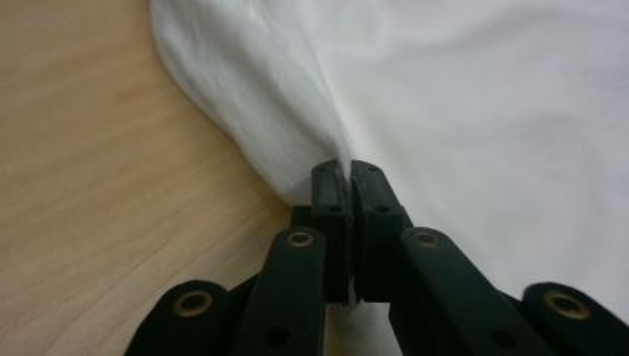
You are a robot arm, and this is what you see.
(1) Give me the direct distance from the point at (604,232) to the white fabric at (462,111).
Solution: roughly 8.7 centimeters
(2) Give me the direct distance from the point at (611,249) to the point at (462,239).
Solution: roughly 7.0 centimeters
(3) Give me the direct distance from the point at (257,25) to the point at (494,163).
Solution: roughly 13.9 centimeters
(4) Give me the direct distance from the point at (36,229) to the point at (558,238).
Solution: roughly 22.8 centimeters
